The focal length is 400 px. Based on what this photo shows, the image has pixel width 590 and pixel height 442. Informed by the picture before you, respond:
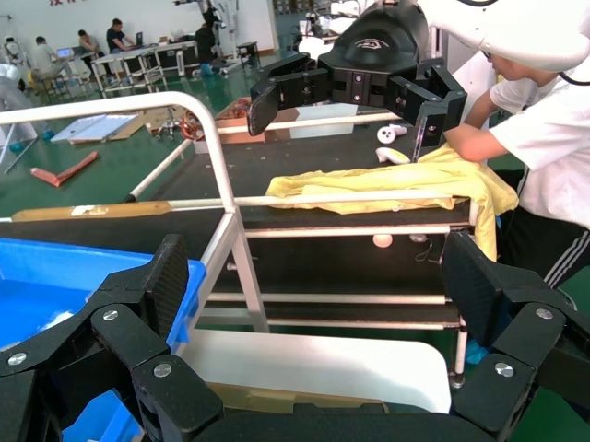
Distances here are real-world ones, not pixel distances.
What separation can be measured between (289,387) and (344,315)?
2.788ft

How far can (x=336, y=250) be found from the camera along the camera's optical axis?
5.331 ft

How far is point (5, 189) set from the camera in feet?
11.862

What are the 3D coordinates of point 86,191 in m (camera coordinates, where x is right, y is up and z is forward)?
(-1.855, 0.265, 3.529)

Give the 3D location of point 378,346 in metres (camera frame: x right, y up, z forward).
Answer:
(0.166, -0.252, 0.799)

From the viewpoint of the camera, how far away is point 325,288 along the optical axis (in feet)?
5.304

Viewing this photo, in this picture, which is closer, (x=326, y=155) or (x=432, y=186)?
(x=432, y=186)

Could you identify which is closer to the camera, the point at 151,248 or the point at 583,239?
the point at 151,248

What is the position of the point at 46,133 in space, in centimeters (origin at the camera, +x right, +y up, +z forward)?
(-301.8, 105.7, 481.5)

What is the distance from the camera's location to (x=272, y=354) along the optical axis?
783mm

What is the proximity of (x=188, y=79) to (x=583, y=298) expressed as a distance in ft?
18.350

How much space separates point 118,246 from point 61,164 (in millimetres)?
3964

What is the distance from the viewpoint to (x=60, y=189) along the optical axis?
3588 mm

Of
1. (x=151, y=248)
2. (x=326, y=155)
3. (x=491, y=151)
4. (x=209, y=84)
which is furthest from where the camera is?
(x=209, y=84)

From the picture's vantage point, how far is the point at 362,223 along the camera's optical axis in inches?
43.87

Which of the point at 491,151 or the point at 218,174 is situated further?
the point at 491,151

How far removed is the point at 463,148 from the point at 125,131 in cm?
453.7

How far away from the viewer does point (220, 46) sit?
605.4 centimetres

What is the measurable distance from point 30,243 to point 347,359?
577mm

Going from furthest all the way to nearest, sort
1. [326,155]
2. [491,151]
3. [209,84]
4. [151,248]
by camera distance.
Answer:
[209,84]
[326,155]
[491,151]
[151,248]

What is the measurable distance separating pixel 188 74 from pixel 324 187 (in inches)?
216.98

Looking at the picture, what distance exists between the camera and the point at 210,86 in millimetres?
5524

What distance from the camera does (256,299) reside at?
922 millimetres
